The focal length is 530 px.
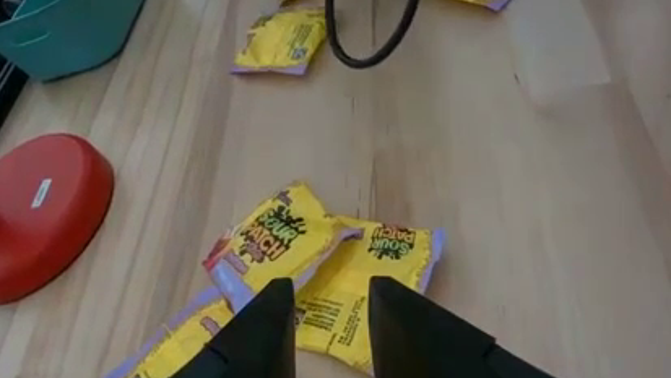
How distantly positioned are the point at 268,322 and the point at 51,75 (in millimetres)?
540

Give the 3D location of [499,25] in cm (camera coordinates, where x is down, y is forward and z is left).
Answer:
(-10.8, 36.5, -10.7)

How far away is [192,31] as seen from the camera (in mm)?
493

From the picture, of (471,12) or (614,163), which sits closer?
(614,163)

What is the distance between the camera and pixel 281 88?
397 mm

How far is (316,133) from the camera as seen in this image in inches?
14.00

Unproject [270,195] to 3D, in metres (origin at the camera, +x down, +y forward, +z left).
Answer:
(0.004, 0.334, 0.042)

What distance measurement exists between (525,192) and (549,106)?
6.1 cm

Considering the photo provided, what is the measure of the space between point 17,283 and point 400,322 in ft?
1.127

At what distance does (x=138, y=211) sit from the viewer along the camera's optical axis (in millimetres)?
363

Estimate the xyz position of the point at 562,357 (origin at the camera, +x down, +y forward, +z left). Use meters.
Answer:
(0.071, 0.228, -0.094)

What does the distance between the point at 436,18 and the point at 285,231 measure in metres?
0.201

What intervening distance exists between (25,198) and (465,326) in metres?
0.382

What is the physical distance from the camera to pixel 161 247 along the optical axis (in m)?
0.335

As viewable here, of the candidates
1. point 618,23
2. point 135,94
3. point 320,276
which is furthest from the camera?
point 135,94

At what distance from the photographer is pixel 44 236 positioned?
341 mm

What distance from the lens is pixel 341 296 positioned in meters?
0.263

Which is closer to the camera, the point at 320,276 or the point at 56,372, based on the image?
the point at 320,276

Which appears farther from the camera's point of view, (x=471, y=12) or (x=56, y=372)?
(x=471, y=12)

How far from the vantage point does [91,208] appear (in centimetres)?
36.1

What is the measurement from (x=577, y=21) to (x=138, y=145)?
320 mm

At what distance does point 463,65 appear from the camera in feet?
1.157

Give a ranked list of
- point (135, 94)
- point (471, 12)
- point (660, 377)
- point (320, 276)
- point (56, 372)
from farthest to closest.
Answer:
1. point (135, 94)
2. point (471, 12)
3. point (56, 372)
4. point (320, 276)
5. point (660, 377)
